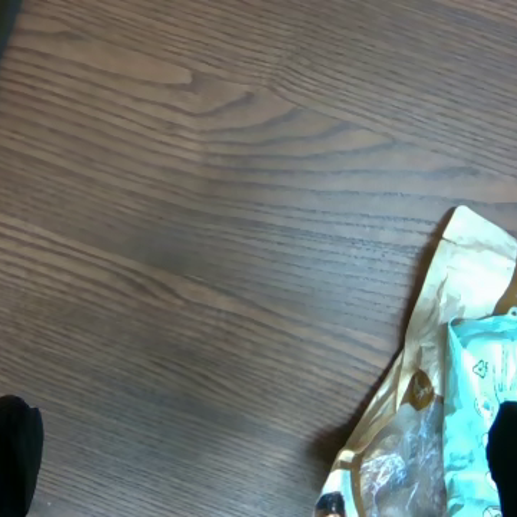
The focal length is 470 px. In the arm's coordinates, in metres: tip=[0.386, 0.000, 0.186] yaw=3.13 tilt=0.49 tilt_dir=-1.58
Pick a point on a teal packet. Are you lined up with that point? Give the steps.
Teal packet: pixel (510, 359)
Spot straight below the gripper: (253, 324)
Offset right in the picture: about 0.132 m
Offset up in the picture: about -0.011 m
Picture right, in the arm's axes = (cos(yaw), sin(yaw)) = (cos(3.13), sin(3.13)) = (-1.000, 0.012)
Picture up, in the arm's axes = (-sin(yaw), cos(yaw)) = (-0.012, -1.000)
Move = offset right * picture right + offset up * picture up = 0.132 * (-1.000, 0.012) + (-0.011) * (-0.012, -1.000) = (-0.132, 0.013) m
New position = tip + move = (0.386, 0.000) + (-0.132, 0.013) = (0.254, 0.013) m
Distance to move = sqrt((-0.132)^2 + 0.013^2) = 0.133 m
Lined up (within 0.02 m)? 0.133 >= 0.02, so no
